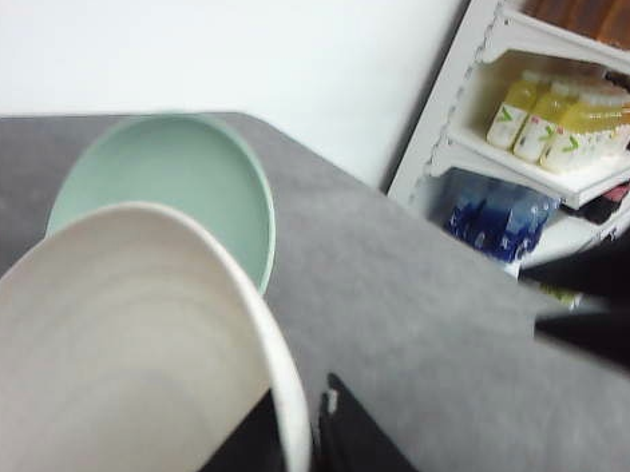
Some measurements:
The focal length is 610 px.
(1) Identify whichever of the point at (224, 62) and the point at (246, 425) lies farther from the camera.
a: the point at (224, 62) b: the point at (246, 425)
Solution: a: the point at (224, 62)
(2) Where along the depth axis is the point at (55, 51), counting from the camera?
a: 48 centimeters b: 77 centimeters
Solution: b: 77 centimeters
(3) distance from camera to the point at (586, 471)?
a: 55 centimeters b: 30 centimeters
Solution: a: 55 centimeters
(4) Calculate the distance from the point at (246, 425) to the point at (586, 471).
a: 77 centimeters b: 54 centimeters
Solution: b: 54 centimeters
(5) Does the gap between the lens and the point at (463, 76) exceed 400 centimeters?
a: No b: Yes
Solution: a: No
